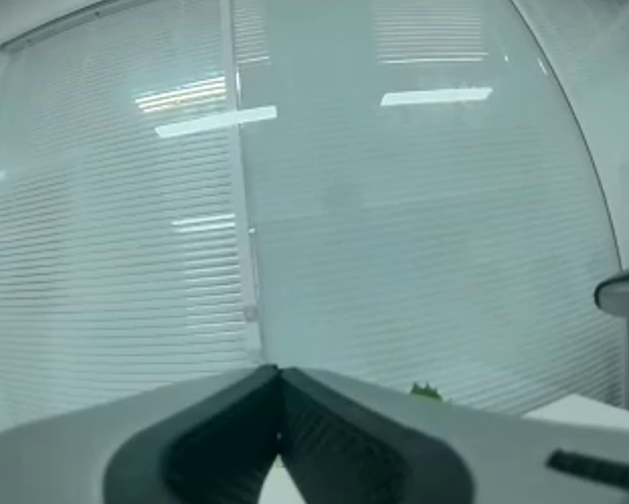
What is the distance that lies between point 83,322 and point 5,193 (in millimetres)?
552

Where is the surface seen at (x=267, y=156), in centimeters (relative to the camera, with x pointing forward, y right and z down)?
(74.1, -11.7, -24.1)

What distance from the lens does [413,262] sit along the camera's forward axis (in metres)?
0.718

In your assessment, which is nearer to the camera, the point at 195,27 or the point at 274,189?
the point at 274,189

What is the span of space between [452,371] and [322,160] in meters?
0.601

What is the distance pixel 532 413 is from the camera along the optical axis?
681 mm

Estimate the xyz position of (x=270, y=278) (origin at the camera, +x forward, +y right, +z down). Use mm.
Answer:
(701, -102, 62)

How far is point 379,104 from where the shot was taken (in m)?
0.773

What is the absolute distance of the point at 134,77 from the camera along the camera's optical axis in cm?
77.1

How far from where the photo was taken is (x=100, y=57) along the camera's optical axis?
2.562 ft

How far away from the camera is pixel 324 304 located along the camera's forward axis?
698 mm

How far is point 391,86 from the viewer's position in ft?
2.570

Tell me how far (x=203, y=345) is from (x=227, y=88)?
2.266 ft

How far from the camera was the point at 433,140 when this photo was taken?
0.764 meters

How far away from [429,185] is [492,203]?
0.183m

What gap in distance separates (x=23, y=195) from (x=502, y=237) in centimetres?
140.3

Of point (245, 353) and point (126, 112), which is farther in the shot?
point (126, 112)

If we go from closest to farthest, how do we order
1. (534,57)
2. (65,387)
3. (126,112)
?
(65,387) → (126,112) → (534,57)

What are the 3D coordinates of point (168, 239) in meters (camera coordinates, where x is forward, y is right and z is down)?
(0.705, -0.360, -0.025)

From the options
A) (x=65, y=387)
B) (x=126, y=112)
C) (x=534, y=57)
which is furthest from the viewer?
(x=534, y=57)

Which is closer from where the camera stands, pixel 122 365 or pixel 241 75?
pixel 122 365

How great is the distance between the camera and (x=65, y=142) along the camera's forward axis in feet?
2.404

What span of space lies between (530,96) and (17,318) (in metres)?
1.720
